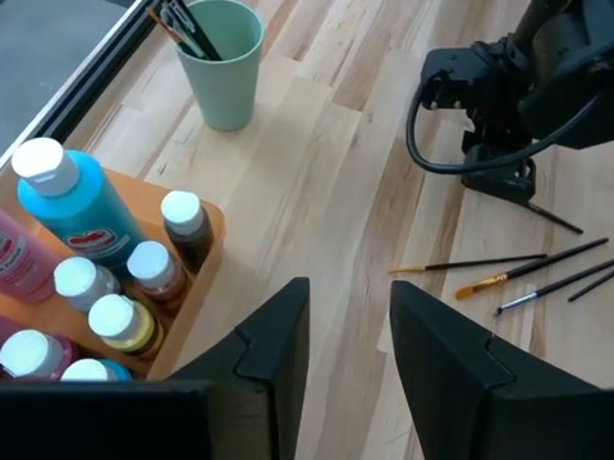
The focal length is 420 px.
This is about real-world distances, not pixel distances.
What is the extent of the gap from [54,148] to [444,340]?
240 mm

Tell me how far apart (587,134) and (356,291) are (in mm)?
216

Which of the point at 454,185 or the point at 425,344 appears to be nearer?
the point at 425,344

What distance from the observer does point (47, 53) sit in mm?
1594

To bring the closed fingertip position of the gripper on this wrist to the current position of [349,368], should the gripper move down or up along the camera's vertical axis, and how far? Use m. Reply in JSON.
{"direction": "down", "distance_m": 0.098}

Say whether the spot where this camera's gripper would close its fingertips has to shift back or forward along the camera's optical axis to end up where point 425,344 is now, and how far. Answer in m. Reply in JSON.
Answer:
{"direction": "back", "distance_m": 0.030}

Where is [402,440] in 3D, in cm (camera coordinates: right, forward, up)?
(7.7, 32.9, -17.0)

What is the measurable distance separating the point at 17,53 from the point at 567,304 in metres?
1.950

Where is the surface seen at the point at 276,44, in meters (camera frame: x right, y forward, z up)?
(-0.037, 0.510, 0.228)

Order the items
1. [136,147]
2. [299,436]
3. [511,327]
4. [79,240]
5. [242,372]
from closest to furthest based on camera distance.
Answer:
[242,372] → [79,240] → [299,436] → [511,327] → [136,147]

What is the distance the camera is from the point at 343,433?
0.328 metres

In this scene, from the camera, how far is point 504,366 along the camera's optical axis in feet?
0.205

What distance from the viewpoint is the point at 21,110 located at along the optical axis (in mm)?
1468

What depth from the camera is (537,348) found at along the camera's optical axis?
0.370m

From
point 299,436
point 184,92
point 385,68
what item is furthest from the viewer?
point 385,68

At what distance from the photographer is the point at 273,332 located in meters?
0.075

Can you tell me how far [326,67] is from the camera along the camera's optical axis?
50.0cm

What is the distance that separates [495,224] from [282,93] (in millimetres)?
274

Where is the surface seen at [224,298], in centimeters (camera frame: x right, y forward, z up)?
(-7.3, 36.8, -6.1)

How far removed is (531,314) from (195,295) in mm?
305

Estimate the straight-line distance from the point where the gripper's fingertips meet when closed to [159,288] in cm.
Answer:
21.0

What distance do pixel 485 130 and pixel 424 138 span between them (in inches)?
4.35

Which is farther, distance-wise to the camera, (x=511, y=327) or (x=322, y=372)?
(x=511, y=327)

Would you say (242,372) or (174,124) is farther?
(174,124)

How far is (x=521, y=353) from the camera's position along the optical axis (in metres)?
0.066

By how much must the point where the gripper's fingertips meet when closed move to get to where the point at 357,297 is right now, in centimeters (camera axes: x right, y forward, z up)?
(3.4, 26.9, -4.1)

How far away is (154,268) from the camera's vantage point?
272 mm
